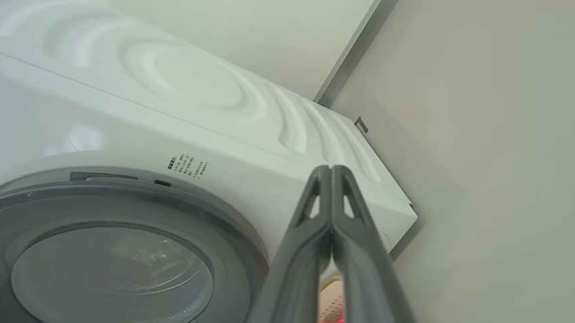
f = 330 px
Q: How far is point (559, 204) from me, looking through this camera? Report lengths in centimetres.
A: 40.3 centimetres
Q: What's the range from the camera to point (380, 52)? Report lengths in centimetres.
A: 99.6 centimetres
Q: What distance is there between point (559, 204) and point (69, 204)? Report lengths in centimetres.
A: 64.8 centimetres
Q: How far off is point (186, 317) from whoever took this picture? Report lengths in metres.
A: 0.657 metres
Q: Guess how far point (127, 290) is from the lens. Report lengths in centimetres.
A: 63.3 centimetres
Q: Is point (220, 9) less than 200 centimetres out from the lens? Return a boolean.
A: True
